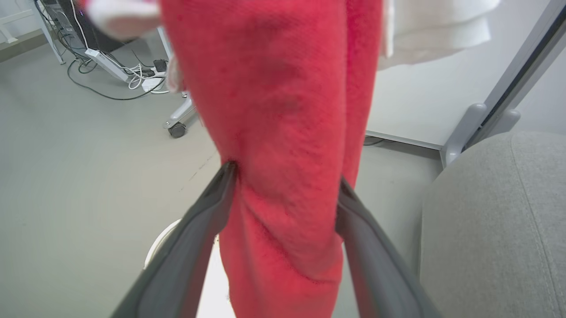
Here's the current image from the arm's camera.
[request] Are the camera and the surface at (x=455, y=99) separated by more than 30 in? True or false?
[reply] false
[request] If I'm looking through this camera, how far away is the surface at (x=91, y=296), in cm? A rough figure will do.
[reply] 48 cm
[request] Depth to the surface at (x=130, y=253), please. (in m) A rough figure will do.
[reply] 0.54 m
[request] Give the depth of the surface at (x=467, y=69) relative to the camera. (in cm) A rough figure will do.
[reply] 49 cm
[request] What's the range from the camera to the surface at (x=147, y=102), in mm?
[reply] 1034 mm
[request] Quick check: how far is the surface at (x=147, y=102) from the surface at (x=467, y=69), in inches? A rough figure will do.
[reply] 48 in
